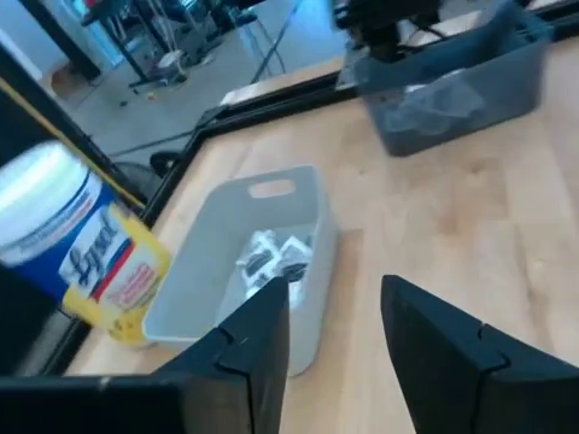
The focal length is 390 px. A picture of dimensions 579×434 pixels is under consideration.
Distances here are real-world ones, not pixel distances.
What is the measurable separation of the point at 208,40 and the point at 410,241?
4853 mm

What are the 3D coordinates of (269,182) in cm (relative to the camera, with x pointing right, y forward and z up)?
(-2.2, 44.7, 3.9)

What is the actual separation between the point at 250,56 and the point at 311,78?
3.309 meters

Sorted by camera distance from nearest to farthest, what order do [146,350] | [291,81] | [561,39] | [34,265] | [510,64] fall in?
[34,265]
[510,64]
[146,350]
[561,39]
[291,81]

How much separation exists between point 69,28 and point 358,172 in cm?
538.6

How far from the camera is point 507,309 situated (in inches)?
11.48

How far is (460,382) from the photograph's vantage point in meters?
0.064

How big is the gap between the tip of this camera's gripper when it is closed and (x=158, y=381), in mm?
77

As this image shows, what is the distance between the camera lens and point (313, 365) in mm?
331

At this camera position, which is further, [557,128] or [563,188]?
[557,128]

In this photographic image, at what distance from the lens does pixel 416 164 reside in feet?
1.488

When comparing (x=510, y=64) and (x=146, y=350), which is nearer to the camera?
(x=510, y=64)

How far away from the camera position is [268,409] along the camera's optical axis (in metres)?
0.072

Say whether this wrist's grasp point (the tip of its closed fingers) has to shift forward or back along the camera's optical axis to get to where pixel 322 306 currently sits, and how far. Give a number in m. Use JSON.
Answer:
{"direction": "forward", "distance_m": 0.248}

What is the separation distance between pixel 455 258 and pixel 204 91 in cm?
353.9

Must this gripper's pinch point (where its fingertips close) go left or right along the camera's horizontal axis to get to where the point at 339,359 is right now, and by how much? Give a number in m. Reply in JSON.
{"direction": "right", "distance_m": 0.030}

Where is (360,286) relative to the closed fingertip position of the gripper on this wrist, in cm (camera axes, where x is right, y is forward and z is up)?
(5.5, 25.8, -4.5)

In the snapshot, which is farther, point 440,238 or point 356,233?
point 356,233

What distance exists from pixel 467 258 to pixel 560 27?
37.4cm

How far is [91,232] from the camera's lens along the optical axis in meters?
0.349

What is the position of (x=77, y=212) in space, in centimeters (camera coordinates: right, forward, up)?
(-18.3, 34.0, 0.4)

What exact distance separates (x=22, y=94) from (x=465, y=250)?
8.656ft

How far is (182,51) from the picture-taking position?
4486 millimetres

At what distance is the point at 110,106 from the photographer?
4.596 meters

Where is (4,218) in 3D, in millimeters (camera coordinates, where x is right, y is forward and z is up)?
(-226, 310, -1)

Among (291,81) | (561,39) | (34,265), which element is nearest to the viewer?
(34,265)

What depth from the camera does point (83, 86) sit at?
506.3 cm
